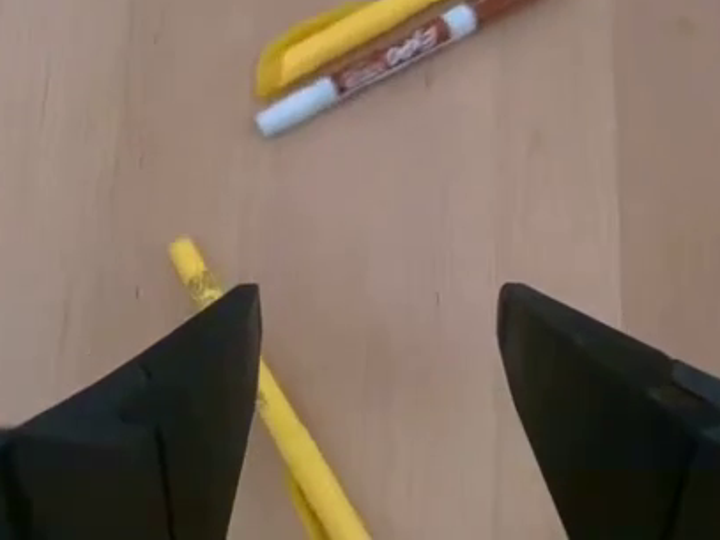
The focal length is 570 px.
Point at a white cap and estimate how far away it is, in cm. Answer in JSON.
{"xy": [294, 108], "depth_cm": 20.4}
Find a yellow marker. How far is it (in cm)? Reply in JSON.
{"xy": [322, 503], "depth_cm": 18.3}
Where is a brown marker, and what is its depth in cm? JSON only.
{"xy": [467, 16], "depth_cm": 21.2}
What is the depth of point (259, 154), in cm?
20.7
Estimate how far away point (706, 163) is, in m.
0.219
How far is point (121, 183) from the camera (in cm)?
20.2
